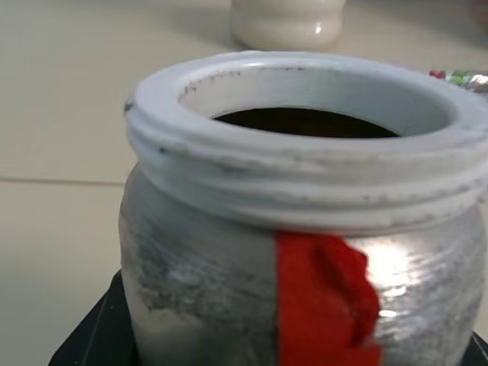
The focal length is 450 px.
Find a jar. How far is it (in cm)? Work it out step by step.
Pixel: (287, 3)
Edge pixels: (232, 5), (343, 5)
Size in pixels = 343 − 232 = 111 px
Physical size ≈ 9.6 cm
Depth = focal length × physical size / size in pixels = 450 × 9.6 / 111 = 38.9 cm
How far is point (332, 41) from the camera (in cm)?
38.3
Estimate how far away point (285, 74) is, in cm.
6.7
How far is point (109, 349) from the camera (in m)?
0.064
